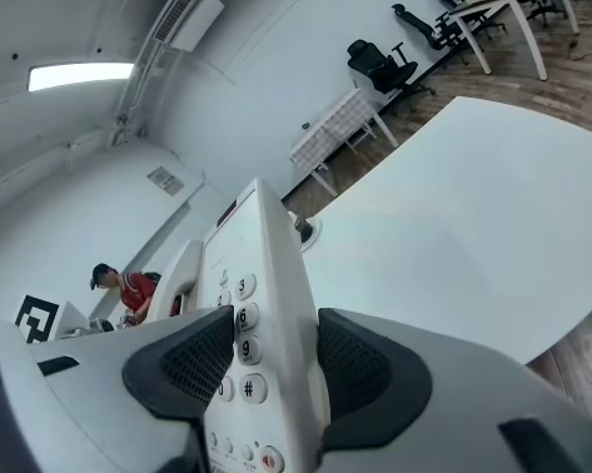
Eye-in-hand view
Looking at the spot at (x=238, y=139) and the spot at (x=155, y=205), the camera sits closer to the spot at (x=155, y=205).
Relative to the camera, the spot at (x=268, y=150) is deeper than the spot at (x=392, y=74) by 1.10 meters.
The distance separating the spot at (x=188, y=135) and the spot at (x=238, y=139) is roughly 0.97 meters.
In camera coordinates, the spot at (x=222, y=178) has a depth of 3.27 meters.
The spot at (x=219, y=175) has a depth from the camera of 3.24 meters.
